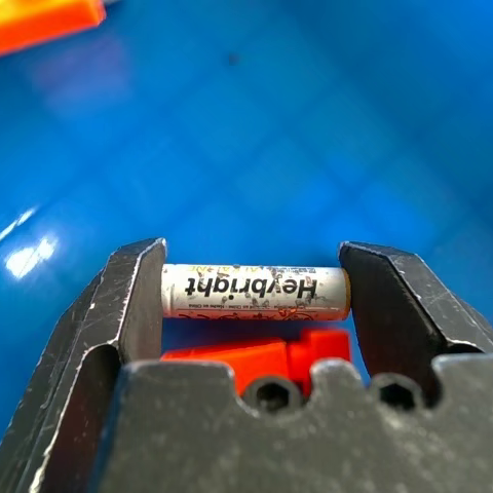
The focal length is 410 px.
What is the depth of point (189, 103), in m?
0.117
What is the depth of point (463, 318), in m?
0.067
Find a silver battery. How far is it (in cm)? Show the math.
Location: (255, 294)
Edges: (254, 318), (255, 266)
Size in the image = √((255 − 254)² + (318 − 266)²) = 52 px
Real size ≈ 1.3 cm
Depth = focal length × real size ÷ size in the image = 410 × 1.3 ÷ 52 = 10.2 cm
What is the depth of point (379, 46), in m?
0.122
